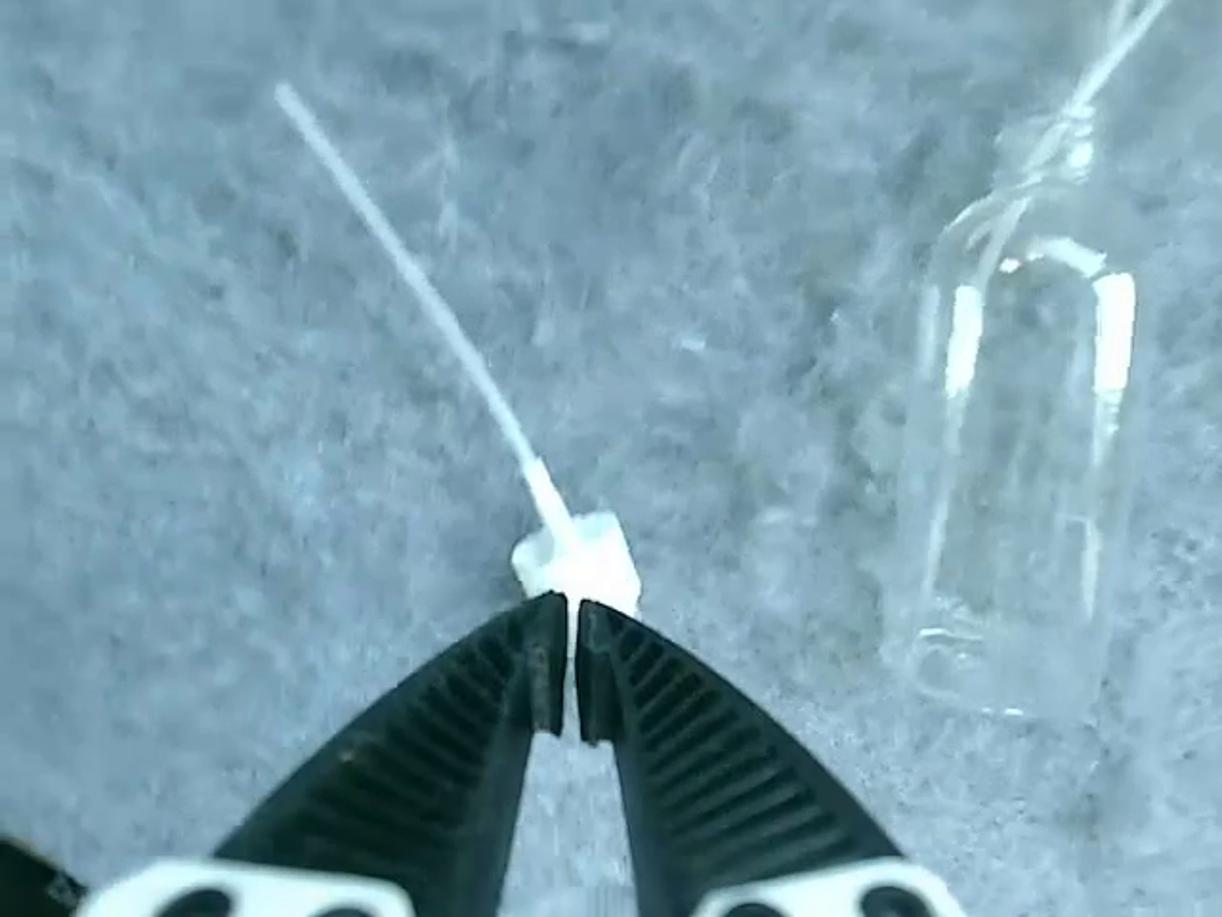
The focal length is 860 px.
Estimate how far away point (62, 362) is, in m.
0.170
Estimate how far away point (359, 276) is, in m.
0.171
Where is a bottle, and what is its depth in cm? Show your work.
Location: (1024, 392)
Opposite edges: (990, 712), (1054, 116)
Span in the image = sqrt((1054 - 990)**2 + (712 - 116)**2) = 599 px
True span ~ 13.0 cm
Distance from the camera = focal length * true span / span in the image = 860 * 13.0 / 599 = 18.7 cm
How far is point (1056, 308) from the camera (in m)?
0.182
